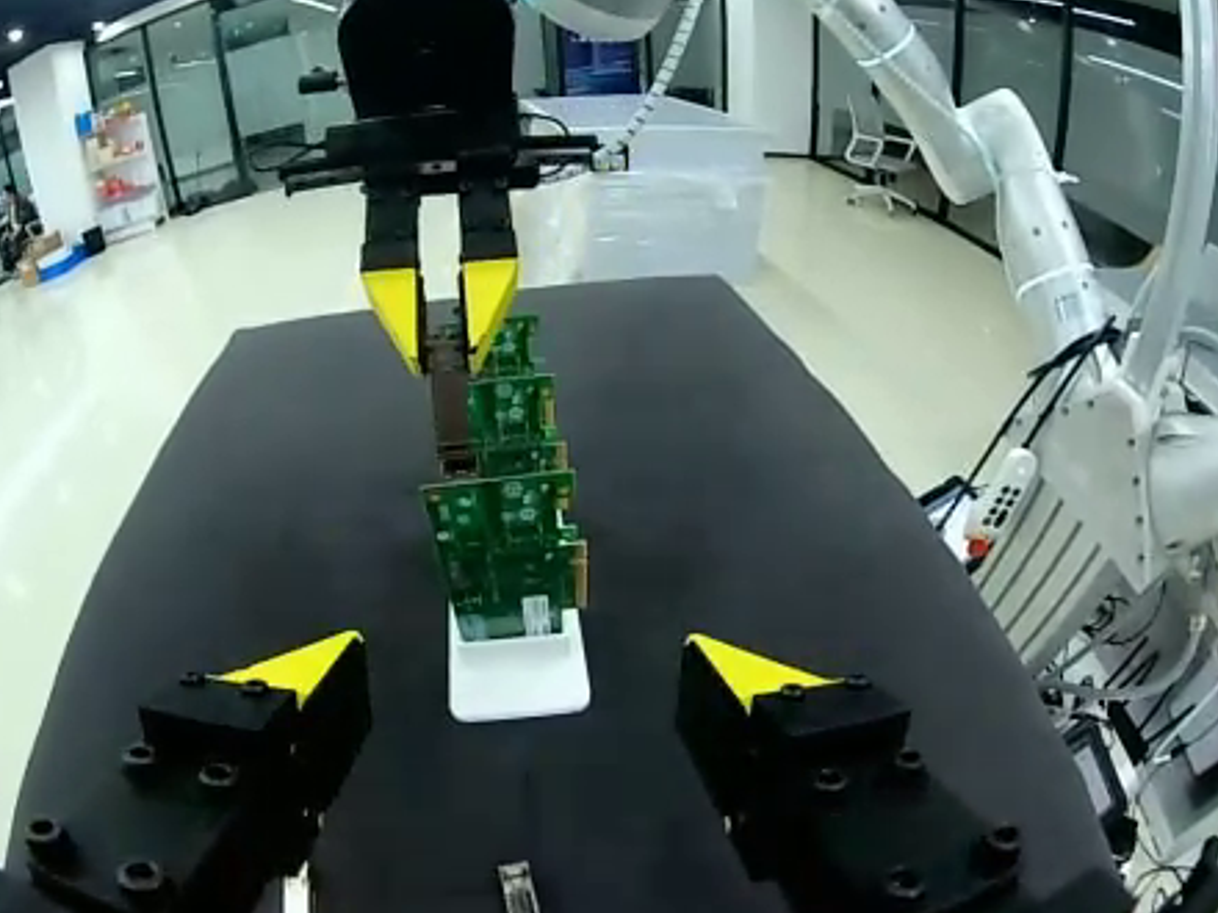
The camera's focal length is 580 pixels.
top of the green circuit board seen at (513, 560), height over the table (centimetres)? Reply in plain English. Its top is 14.4 cm up.
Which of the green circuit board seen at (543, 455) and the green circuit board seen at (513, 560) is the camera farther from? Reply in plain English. Looks like the green circuit board seen at (543, 455).
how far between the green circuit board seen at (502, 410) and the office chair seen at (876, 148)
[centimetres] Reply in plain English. Estimated: 524.8 cm.
